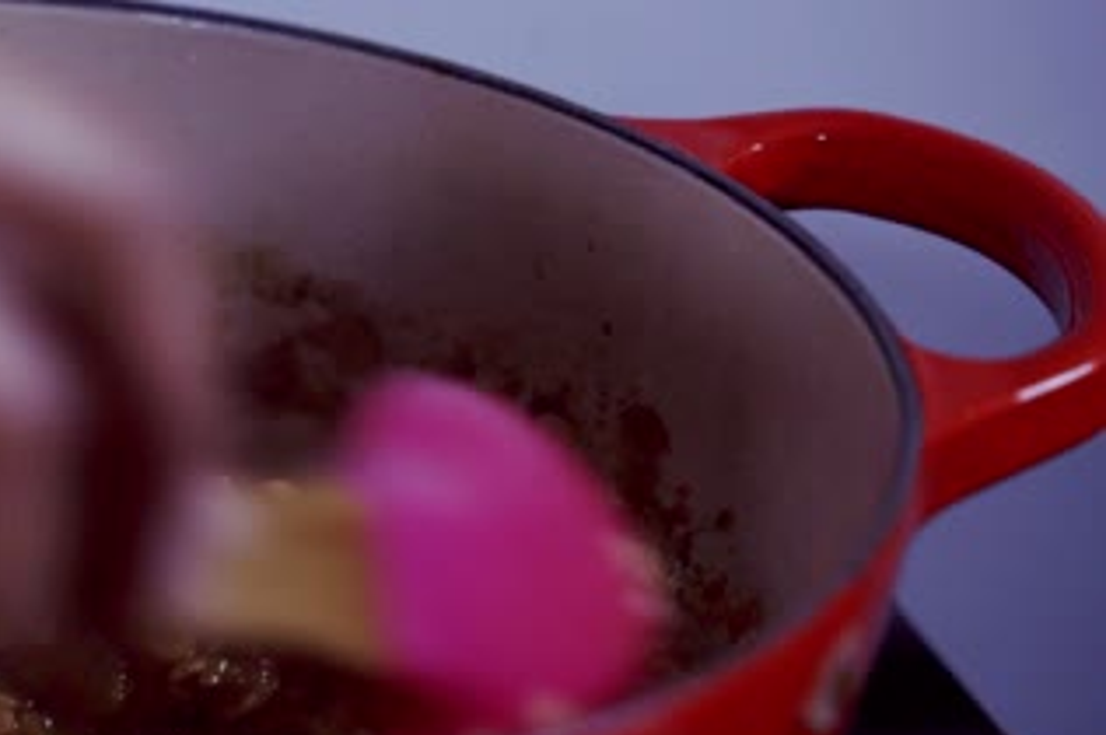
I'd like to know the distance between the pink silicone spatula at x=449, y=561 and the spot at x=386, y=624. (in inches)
0.7 inches.
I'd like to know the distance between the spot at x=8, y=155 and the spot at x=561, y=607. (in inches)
5.1 inches.
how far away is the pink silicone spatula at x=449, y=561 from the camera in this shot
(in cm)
57.3 centimeters.
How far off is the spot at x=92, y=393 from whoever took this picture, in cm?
62.2 centimeters.
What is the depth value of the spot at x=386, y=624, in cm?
58.3 centimeters.
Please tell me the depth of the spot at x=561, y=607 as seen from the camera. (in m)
0.567 meters.
